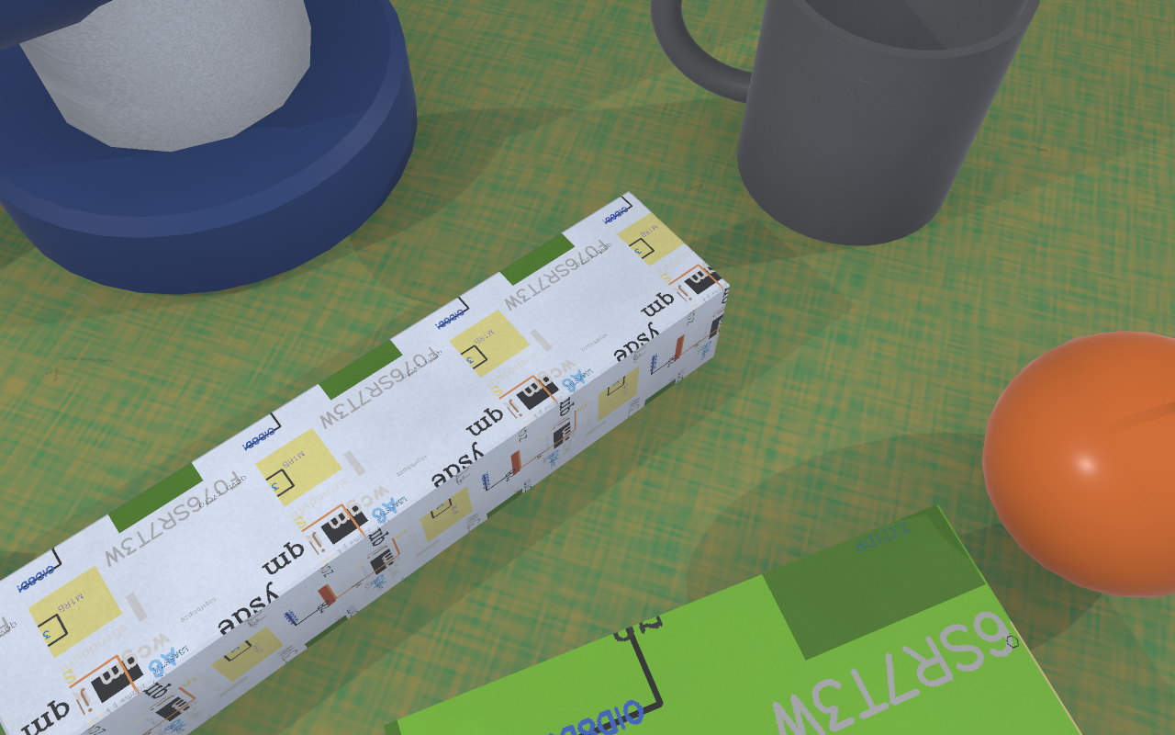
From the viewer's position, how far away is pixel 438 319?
252mm

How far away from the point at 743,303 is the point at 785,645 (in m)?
0.118

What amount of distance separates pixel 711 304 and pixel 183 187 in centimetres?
15.0

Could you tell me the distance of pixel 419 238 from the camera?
1.024 feet

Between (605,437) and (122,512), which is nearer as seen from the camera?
(122,512)

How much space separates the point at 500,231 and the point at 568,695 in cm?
15.6

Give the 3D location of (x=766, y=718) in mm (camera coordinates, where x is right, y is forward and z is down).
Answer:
(37, 206, 73)

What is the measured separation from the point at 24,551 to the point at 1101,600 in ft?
0.915

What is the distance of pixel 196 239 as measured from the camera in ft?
0.904

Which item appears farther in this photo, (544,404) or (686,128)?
(686,128)

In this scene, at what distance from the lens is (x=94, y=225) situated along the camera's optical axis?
0.892 ft

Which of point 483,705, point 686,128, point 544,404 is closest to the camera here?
point 483,705

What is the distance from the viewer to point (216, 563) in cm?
21.8

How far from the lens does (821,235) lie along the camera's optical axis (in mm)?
311

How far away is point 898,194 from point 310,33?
0.613ft

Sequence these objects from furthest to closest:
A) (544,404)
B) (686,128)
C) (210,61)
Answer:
1. (686,128)
2. (210,61)
3. (544,404)

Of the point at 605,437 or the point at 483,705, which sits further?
the point at 605,437

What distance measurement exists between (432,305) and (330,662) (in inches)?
4.26

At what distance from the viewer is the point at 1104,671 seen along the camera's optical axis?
0.802 ft

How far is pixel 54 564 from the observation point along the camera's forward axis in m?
0.217

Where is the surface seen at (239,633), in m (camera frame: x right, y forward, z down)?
(-0.076, 0.215, 0.058)

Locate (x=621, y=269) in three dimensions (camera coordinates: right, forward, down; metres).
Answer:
(0.009, 0.260, -0.026)

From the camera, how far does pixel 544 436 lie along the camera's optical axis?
24.9 centimetres
